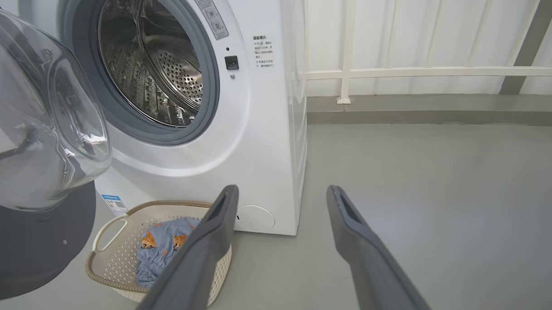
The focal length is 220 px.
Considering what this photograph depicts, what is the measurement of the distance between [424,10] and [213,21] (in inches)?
42.86

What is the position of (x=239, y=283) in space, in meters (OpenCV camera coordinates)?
(-0.084, 0.299, 0.519)

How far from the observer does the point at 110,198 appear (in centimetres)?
63.7

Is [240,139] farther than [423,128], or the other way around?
[423,128]

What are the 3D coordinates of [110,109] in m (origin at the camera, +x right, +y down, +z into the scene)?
(-0.364, -0.100, 0.486)

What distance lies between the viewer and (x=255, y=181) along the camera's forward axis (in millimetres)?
496

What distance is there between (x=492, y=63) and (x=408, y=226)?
1026 mm

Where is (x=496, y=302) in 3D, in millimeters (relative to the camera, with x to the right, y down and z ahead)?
(448, 300, 433)

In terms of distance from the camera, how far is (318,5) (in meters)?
1.024

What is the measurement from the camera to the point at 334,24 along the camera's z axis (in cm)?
105.3

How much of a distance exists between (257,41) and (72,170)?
308 millimetres

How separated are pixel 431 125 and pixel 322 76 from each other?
0.584 metres

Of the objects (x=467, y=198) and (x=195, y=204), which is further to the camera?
(x=467, y=198)

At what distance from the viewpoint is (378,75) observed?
1116mm

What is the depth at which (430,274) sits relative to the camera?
49.7 cm

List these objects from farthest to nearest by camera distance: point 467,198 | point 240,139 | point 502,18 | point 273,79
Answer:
point 502,18 → point 467,198 → point 240,139 → point 273,79

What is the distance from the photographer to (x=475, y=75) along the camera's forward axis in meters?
1.052

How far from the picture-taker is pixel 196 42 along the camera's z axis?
0.361 metres

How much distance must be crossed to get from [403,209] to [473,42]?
94.2 centimetres

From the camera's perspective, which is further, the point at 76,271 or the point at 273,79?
the point at 76,271

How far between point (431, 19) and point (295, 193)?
107.4 centimetres

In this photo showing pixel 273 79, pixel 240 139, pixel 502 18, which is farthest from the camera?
pixel 502 18

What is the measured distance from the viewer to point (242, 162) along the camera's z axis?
0.473 metres
